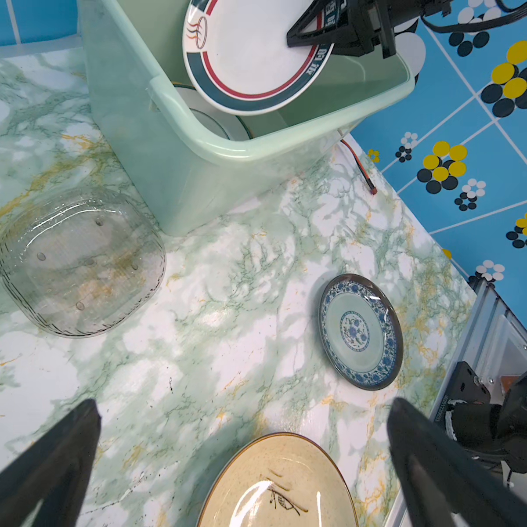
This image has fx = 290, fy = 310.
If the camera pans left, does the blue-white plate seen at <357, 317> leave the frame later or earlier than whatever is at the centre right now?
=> earlier
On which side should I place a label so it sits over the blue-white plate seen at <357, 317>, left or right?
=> right
